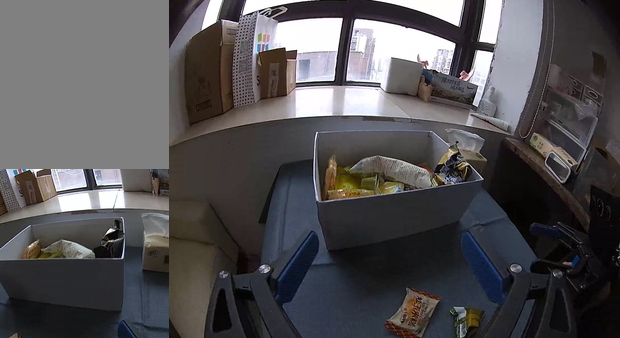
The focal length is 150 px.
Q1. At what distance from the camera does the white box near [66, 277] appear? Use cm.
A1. 26.1 cm

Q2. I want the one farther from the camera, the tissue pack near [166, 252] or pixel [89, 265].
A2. The tissue pack near [166, 252]

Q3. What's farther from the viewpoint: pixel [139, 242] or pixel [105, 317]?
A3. Pixel [139, 242]

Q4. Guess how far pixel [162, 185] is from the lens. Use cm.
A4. 60.1 cm

